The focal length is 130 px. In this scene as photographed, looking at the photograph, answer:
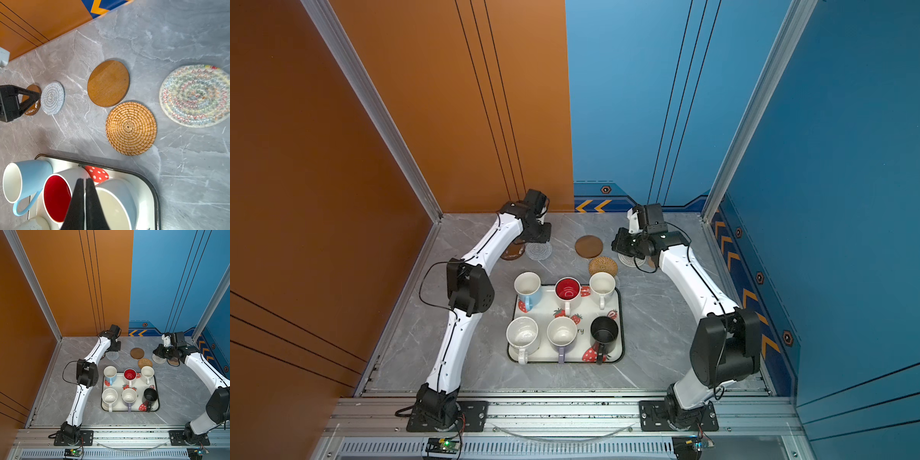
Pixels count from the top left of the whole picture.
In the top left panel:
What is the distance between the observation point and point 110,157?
305mm

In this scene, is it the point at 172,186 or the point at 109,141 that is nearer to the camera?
the point at 172,186

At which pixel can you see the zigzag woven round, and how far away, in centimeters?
[199,95], 26.0 centimeters

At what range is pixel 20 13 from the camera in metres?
0.339

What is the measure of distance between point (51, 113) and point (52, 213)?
24.3 centimetres

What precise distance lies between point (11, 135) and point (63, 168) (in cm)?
31.3

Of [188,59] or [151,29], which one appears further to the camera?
[151,29]

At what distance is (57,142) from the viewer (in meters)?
0.364

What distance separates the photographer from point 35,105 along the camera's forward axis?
1.321 feet

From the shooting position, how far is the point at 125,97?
1.016 feet

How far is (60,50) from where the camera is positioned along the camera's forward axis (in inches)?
15.99

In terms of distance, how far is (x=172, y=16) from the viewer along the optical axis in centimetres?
29.5

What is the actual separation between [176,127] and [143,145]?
0.065m

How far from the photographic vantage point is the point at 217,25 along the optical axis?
0.878 feet

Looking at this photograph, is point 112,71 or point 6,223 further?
point 6,223

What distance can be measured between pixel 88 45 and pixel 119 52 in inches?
4.16

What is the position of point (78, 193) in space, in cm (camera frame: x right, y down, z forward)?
(-2.2, 4.4, 7.7)

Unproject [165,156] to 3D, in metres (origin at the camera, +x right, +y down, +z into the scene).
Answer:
(0.089, 0.073, 0.270)
